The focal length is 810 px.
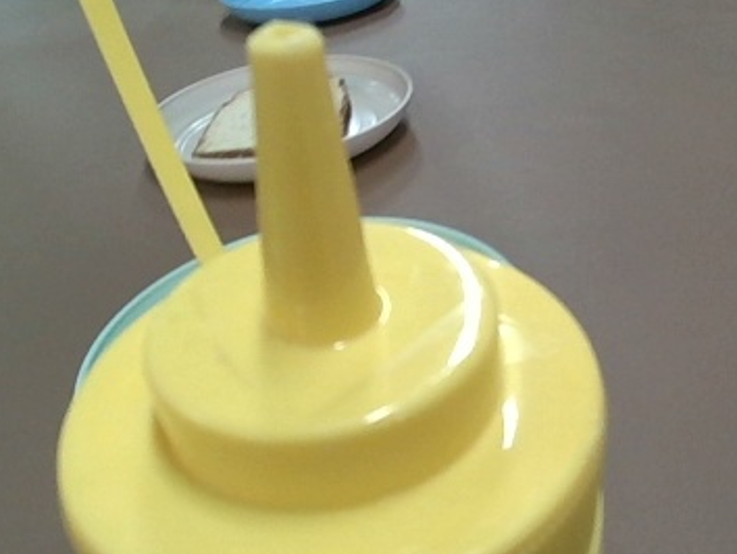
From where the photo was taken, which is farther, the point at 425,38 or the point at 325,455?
the point at 425,38

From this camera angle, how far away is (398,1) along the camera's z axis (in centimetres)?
89.1

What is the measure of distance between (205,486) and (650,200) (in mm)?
425

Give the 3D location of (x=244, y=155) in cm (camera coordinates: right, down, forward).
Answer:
(-8.2, -8.2, 56.0)

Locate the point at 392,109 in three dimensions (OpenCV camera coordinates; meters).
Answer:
(0.019, -0.124, 0.600)

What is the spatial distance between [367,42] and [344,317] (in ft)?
2.404

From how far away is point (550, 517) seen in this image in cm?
7.3

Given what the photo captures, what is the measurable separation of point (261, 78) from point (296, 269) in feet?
0.060

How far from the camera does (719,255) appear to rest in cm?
40.1

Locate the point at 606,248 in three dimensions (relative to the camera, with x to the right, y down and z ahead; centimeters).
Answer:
(12.8, -1.5, 42.3)

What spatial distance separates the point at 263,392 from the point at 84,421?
2.3 cm

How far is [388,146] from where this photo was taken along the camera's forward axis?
0.572 metres

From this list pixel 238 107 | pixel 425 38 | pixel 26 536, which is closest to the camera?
pixel 26 536

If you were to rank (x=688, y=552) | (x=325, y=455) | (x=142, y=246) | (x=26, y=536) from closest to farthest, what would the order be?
(x=325, y=455), (x=688, y=552), (x=26, y=536), (x=142, y=246)

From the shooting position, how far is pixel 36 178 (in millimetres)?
618

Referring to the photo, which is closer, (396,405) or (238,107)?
(396,405)

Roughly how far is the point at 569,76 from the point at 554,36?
0.105 m

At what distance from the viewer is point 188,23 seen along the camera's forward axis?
917mm

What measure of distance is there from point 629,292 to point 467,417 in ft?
1.093

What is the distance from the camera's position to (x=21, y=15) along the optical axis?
1.056 m

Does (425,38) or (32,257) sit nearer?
(32,257)

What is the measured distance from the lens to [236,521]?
0.245 feet

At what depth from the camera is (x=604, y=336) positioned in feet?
1.192
